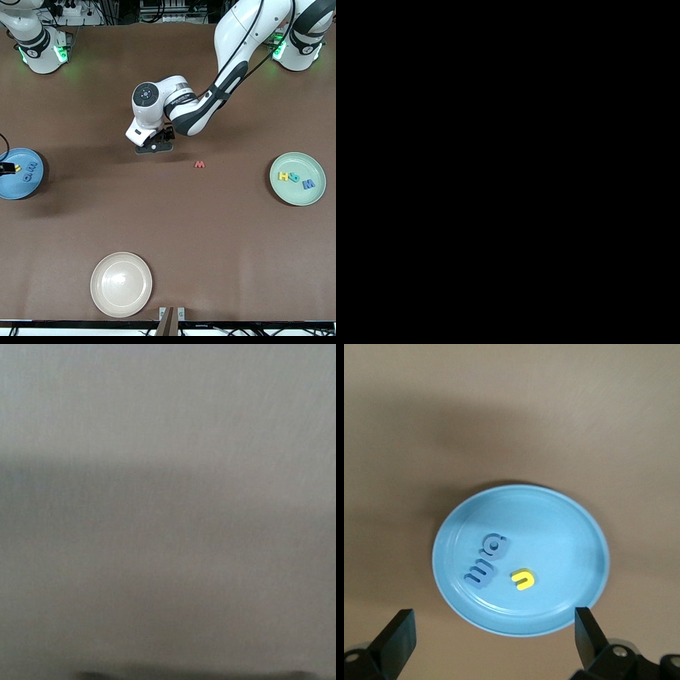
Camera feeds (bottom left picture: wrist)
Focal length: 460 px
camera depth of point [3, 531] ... 15.5 cm
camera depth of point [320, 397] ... 13.7 cm
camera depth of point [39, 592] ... 15.6 cm
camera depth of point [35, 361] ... 14.5 cm
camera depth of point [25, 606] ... 15.8 cm
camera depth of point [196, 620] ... 15.2 cm
